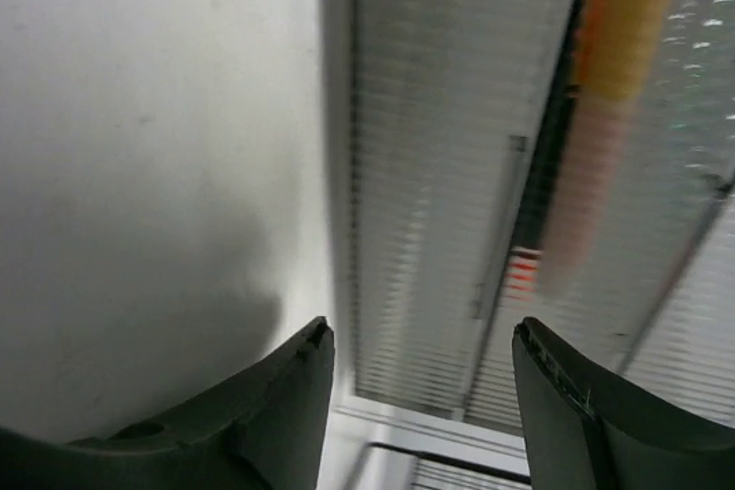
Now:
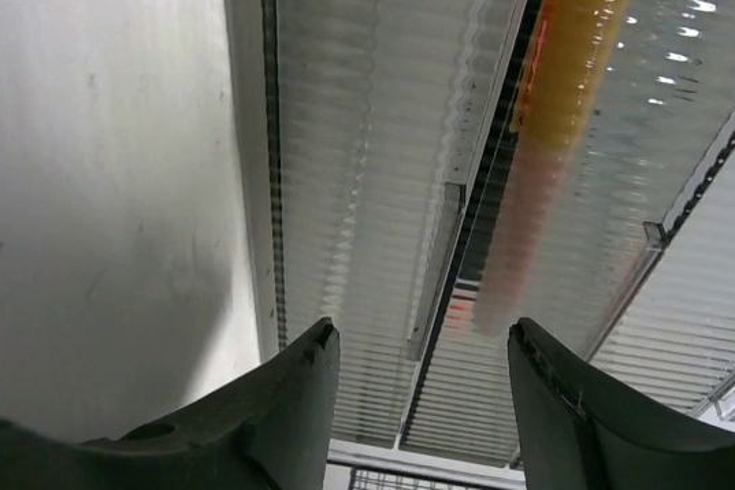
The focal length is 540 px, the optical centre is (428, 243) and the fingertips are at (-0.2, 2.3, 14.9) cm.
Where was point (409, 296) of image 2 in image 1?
[474, 254]
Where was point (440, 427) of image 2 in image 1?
[503, 399]
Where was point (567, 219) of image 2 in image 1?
[626, 173]
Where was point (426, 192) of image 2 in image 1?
[491, 146]
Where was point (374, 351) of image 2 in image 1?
[439, 313]
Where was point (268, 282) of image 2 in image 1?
[344, 246]
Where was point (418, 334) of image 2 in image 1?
[482, 296]
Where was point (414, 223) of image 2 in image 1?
[479, 176]
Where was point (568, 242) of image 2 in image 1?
[628, 197]
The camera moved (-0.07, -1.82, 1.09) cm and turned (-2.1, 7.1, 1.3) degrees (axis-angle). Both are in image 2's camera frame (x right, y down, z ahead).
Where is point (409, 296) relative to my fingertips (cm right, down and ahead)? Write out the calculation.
Same point in image 1: (474, 254)
Lens distortion: small
Corrected for the turn = (474, 254) rotated by (2.1, -7.1, -1.3) degrees = (407, 234)
Shift in y = 234 - 296 = -62 px
Pixels from centre = 234 - 243 = -9 px
Depth = (focal length · move down - pixels from centre · move ahead) / shift = (540 · (-1.82) - (-9) · 1.09) / (-62) = (-982.8 - (-9.81)) / (-62) = -972.99 / (-62) = 15.7 cm
Right of the camera = (x - centre x) · depth / focal length = (409 - 428) · 15.7 / 540 = -0.6 cm
Down from the camera = (y - centre y) · depth / focal length = (296 - 243) · 15.7 / 540 = 1.5 cm
Offset = (right, down, depth) - fingertips = (-0.6, 1.5, 15.7) - (-0.2, 2.3, 14.9) = (-0.4, -0.8, 0.8) cm
Would the fingertips close on that exact spot? maybe
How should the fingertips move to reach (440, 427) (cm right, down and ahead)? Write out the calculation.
Same point in image 1: (503, 399)
Lens distortion: small
Corrected for the turn = (503, 399) rotated by (2.1, -7.1, -1.3) degrees = (438, 375)
Shift in y = 375 - 427 = -52 px
Pixels from centre = 375 - 243 = 132 px
Depth = (focal length · move down - pixels from centre · move ahead) / shift = (540 · (-1.82) - 132 · 1.09) / (-52) = (-982.8 - 143.88) / (-52) = -1126.68 / (-52) = 21.7 cm
Right of the camera = (x - centre x) · depth / focal length = (440 - 428) · 21.7 / 540 = 0.5 cm
Down from the camera = (y - centre y) · depth / focal length = (427 - 243) · 21.7 / 540 = 7.4 cm
Offset = (right, down, depth) - fingertips = (0.5, 7.4, 21.7) - (-0.2, 2.3, 14.9) = (0.7, 5.1, 6.8) cm
Would the fingertips close on that exact spot? no
